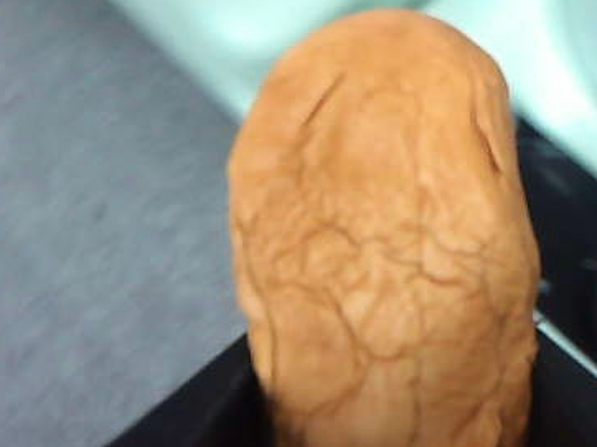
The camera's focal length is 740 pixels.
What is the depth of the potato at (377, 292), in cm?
11.2
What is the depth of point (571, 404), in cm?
9.3
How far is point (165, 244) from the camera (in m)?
0.309
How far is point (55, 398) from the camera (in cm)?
28.9
